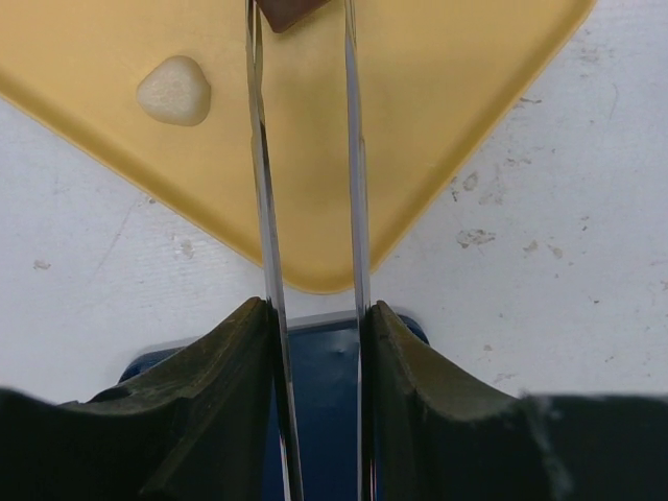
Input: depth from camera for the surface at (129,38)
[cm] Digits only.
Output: 20.7
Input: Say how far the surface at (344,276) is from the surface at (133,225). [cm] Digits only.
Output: 11.7
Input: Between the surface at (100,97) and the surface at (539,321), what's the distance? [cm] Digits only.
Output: 27.3
